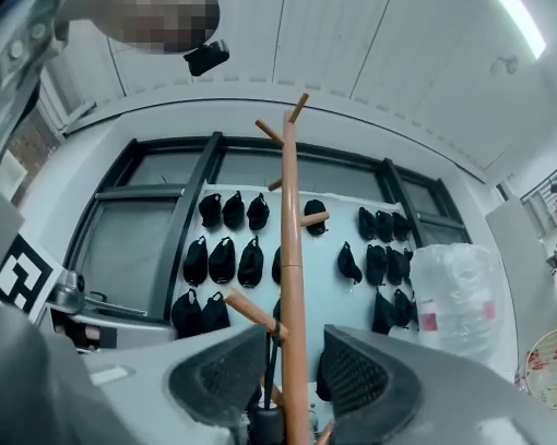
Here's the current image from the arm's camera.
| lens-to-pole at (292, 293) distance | 0.197m. |
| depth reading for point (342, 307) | 0.792m. |
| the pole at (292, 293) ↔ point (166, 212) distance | 1.072m. |
